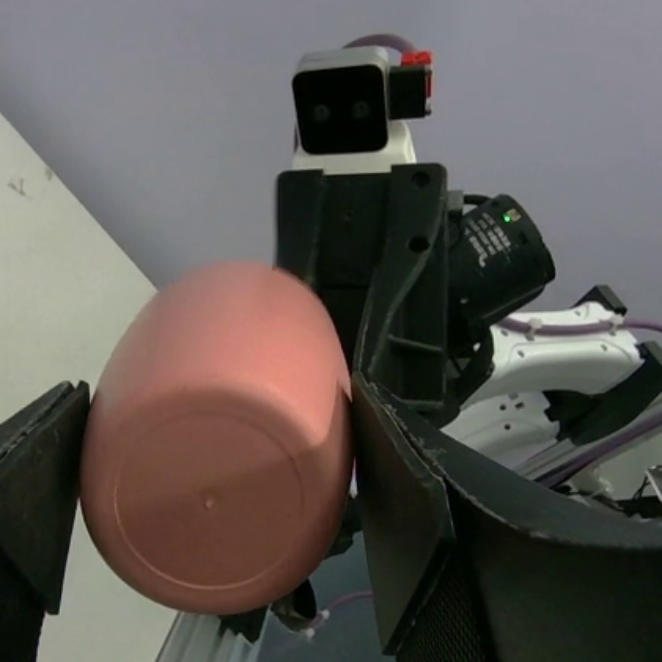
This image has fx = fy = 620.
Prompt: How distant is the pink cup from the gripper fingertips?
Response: 2.8 centimetres.

